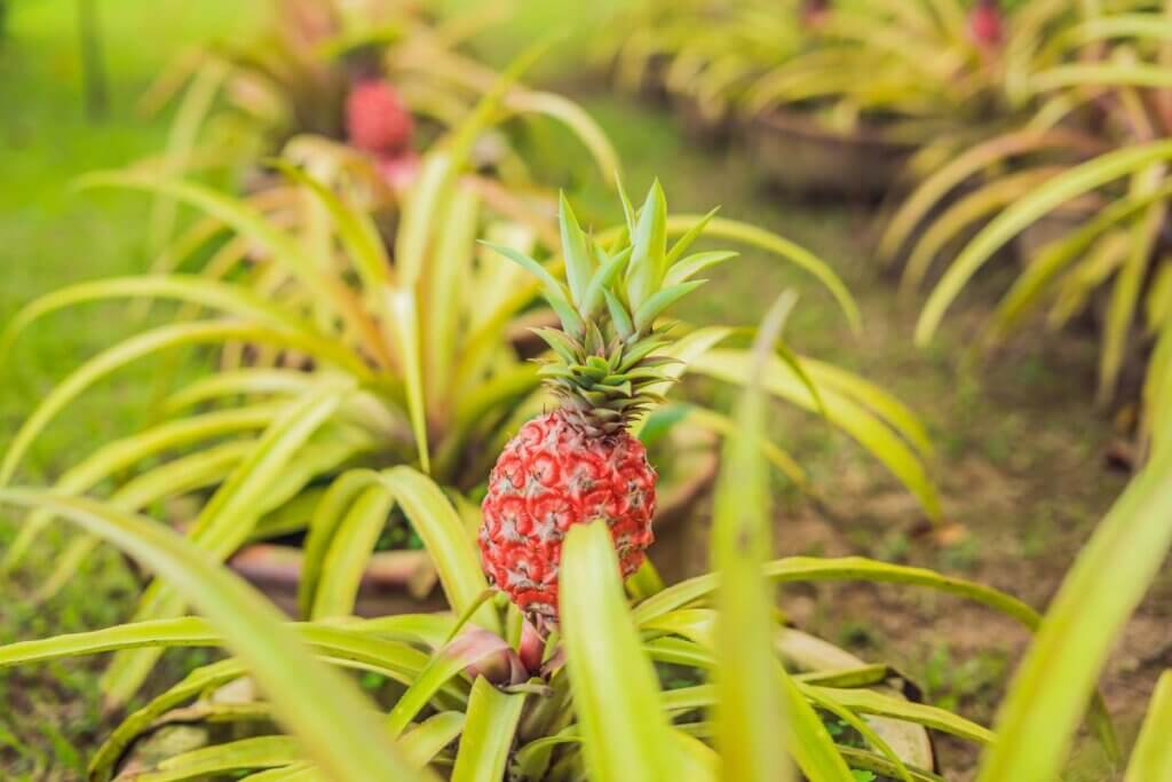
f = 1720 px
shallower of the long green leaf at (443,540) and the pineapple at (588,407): The pineapple.
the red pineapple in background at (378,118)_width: 9.5 cm.
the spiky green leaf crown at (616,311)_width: 13.4 cm.
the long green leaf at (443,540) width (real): 2.7 cm.
